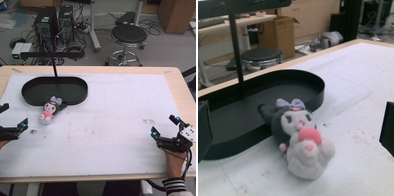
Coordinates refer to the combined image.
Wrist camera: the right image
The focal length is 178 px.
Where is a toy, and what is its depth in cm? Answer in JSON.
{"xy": [300, 137], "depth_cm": 20.5}
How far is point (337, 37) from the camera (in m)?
2.387
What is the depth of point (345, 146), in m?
0.255
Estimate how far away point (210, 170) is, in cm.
23.6
